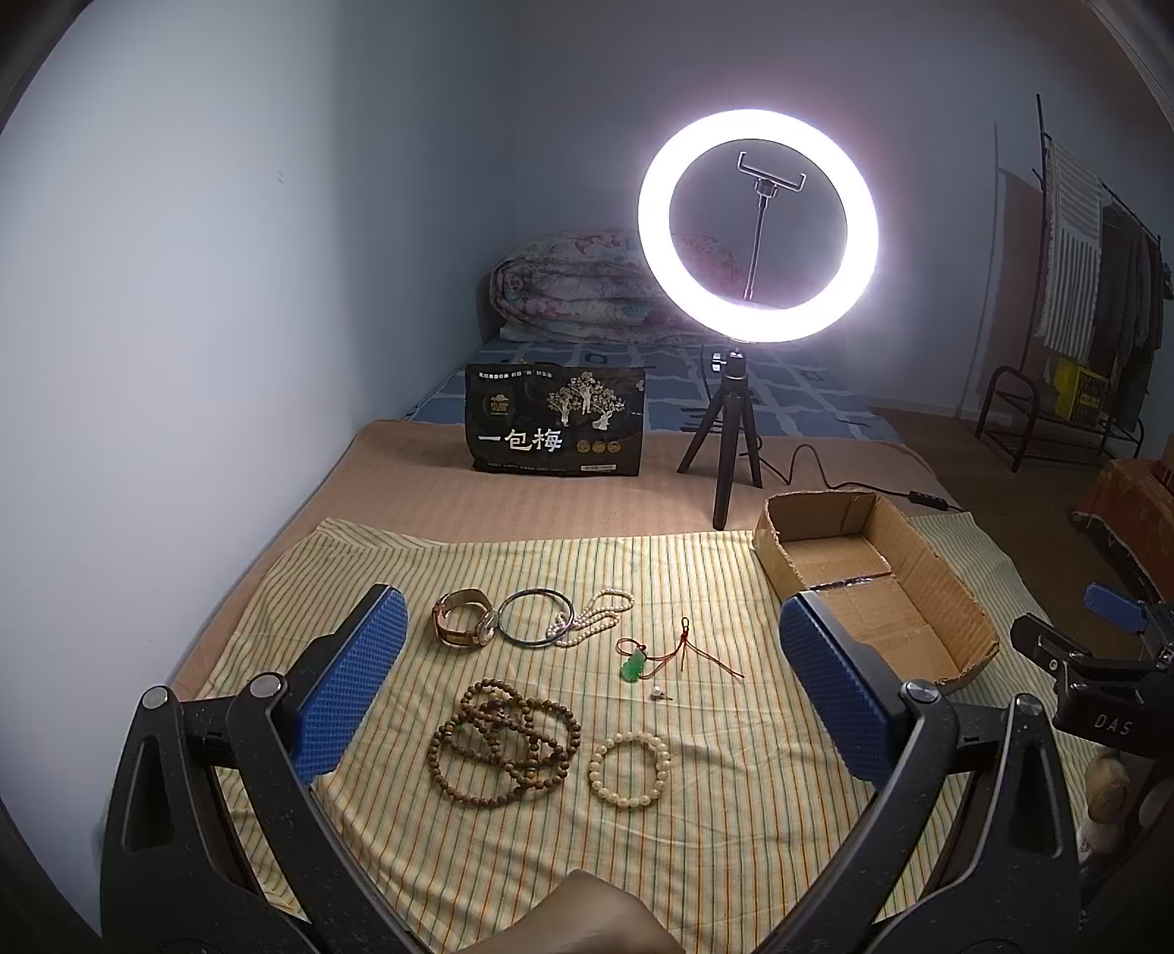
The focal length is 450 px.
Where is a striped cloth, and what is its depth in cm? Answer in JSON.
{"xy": [760, 803], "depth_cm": 23.1}
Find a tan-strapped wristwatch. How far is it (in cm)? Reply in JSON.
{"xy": [475, 637], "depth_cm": 35.5}
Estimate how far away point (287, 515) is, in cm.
50.2
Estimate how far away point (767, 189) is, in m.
0.371
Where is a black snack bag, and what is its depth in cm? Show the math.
Pixel: (532, 419)
Edge pixels: (465, 417), (643, 423)
Apparent size = sqrt((643 - 465)**2 + (423 - 417)**2) = 178 px
Real size ~ 23.5 cm
Distance = focal length * real size / apparent size = 450 * 23.5 / 178 = 59.4 cm
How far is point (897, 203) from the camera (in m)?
1.336
